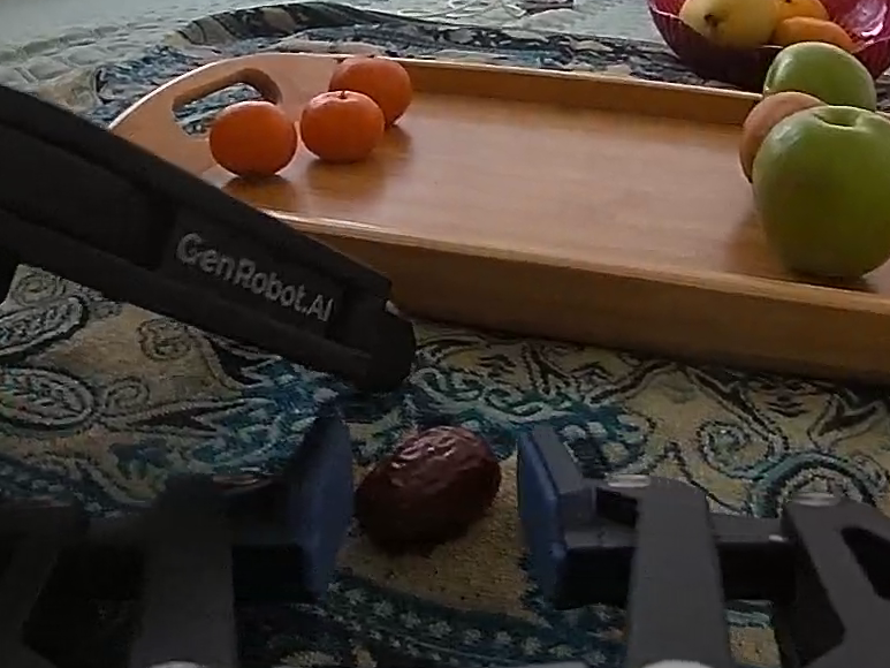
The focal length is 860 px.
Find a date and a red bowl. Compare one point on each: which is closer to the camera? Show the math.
Date: pixel (430, 484), depth ≈ 14.6 cm
Red bowl: pixel (868, 6), depth ≈ 61.4 cm
Comparison: 14.6 < 61.4
Answer: date
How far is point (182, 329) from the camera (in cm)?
24.3
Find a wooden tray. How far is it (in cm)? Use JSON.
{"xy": [672, 327], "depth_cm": 22.9}
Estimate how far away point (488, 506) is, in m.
0.151
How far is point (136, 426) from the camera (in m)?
0.197
